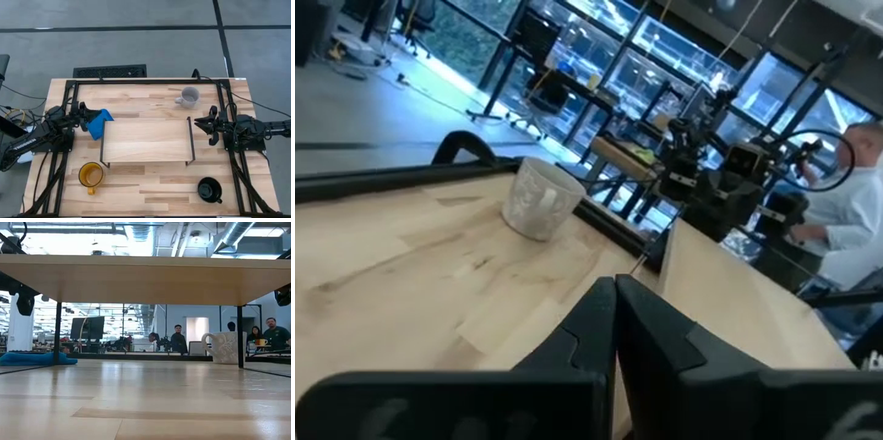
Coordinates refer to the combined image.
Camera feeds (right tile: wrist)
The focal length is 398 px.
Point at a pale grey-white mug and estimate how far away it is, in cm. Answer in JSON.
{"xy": [542, 198], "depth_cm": 54.1}
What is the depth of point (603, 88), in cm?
386.9
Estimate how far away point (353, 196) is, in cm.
41.5
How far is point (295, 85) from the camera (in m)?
2.366
